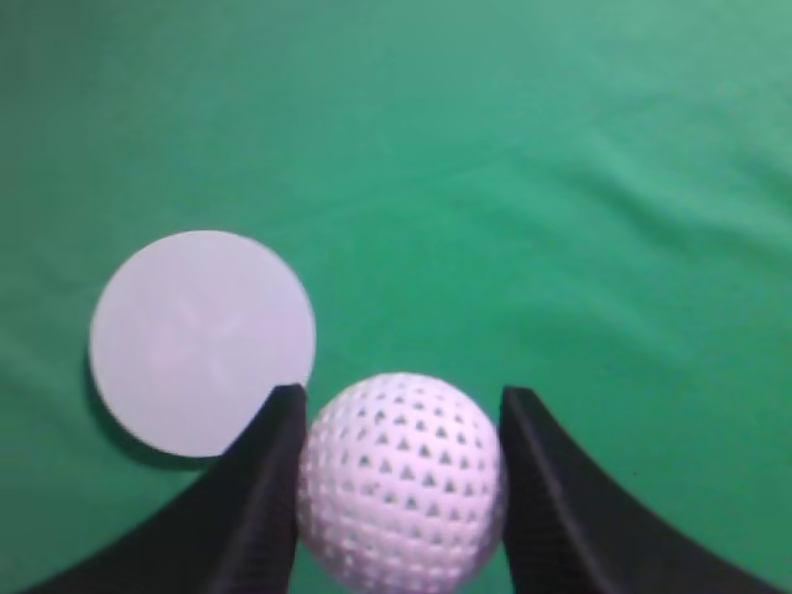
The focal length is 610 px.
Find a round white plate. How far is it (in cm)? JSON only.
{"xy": [199, 338], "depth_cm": 32.0}
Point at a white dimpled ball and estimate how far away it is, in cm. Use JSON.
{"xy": [399, 480], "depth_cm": 9.4}
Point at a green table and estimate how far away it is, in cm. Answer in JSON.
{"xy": [557, 186], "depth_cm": 30.0}
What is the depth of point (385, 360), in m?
0.305
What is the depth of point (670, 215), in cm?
28.7
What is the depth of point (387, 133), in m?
0.323
